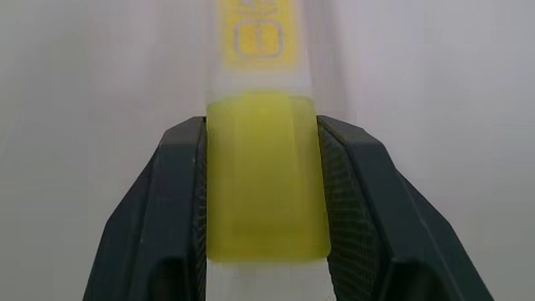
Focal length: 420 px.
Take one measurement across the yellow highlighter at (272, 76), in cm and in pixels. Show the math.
Actual size ~ 2.2 cm
Endpoints: (210, 76), (309, 76)
Size in pixels = 309 - 210 = 99 px
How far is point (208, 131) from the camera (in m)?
0.09
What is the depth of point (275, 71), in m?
0.09
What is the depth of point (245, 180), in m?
0.08
